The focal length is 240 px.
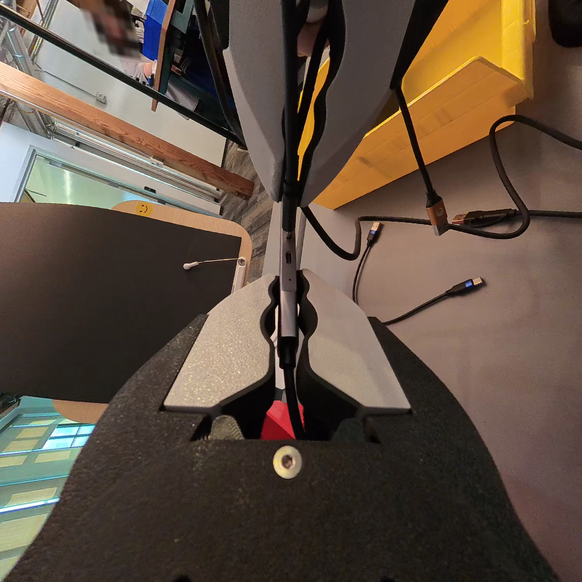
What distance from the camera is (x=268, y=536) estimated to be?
1.58 inches

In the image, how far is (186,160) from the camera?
2.68 m

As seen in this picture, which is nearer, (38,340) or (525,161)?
(525,161)

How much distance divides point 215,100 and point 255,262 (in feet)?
4.81

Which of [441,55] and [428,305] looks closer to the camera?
[428,305]

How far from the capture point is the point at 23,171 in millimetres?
2912

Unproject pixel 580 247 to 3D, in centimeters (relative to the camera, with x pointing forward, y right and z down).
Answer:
(19.0, 22.5, -3.4)

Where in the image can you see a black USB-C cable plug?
(288, 217)

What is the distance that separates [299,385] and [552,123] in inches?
12.85

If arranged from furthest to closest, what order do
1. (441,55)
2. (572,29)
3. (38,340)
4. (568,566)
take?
1. (38,340)
2. (441,55)
3. (572,29)
4. (568,566)

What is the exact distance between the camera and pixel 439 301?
267mm

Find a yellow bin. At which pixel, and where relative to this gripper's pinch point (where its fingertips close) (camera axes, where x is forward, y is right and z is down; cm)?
(425,110), offset (9.1, 13.0, -16.5)

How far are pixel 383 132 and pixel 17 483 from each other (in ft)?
21.84

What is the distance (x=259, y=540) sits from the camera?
40mm

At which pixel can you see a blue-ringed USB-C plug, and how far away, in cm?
(469, 285), 24.0 cm

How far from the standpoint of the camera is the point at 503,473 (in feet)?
0.65

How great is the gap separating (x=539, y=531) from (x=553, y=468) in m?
0.05

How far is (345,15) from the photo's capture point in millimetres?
84

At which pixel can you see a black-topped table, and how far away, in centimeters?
(94,299), 37.1 centimeters

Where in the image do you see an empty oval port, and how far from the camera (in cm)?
(288, 258), 12.4 cm

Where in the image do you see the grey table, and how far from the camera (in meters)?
(472, 378), 0.228 meters

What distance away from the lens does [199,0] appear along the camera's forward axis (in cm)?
13.0

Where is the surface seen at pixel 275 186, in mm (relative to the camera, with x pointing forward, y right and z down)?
(111, -7, -47)
